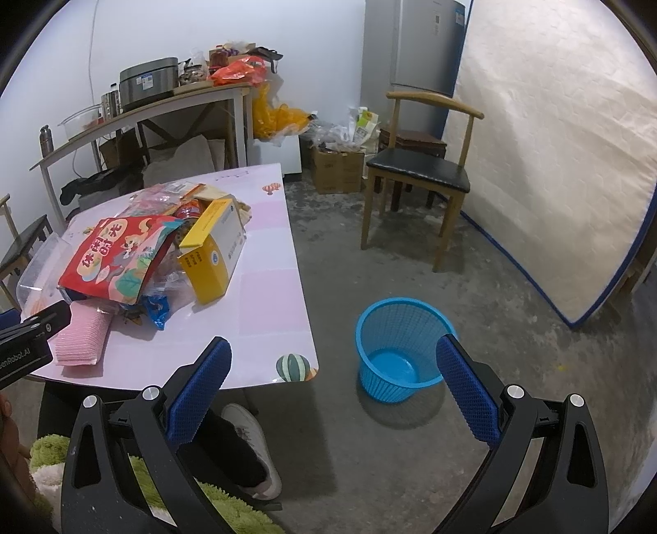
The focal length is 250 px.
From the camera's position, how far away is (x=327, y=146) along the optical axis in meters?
1.44

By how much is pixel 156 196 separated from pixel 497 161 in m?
1.54

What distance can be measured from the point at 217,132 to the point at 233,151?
20.9 cm

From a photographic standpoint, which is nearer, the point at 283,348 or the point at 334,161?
the point at 283,348

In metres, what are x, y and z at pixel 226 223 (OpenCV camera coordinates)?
(-0.140, -0.060, 0.299)

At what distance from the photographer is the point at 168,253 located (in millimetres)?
258

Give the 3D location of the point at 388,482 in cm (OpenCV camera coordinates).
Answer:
(13.2, 53.2, 45.7)

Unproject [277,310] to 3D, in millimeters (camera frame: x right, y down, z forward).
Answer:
(-64, 45, 271)

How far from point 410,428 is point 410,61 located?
1.97m

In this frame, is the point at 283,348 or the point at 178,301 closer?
the point at 283,348

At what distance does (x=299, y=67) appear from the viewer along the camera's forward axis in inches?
62.16

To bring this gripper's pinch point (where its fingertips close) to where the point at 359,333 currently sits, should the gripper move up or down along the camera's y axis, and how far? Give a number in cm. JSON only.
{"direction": "down", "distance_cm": 10.7}

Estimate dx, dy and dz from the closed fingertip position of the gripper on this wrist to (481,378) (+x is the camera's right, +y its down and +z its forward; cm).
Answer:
(4.9, 0.1, -5.8)

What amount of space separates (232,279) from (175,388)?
0.817 ft

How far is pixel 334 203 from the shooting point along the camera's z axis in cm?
147.9

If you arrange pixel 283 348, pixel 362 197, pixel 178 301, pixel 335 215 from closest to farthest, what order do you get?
pixel 283 348 → pixel 178 301 → pixel 335 215 → pixel 362 197

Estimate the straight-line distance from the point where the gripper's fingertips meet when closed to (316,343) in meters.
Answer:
0.68

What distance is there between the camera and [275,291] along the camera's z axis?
0.29m

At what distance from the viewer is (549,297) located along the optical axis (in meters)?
0.93

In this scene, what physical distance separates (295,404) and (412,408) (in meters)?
0.33

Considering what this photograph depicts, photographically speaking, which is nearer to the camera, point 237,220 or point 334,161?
point 237,220

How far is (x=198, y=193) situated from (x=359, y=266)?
78.9 centimetres

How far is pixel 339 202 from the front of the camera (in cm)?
148.2

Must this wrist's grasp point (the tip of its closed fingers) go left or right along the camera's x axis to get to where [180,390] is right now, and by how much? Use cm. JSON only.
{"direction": "left", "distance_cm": 5.3}

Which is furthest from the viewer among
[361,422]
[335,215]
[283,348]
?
[335,215]

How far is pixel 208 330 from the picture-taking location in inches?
9.45

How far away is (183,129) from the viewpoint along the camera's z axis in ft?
4.52
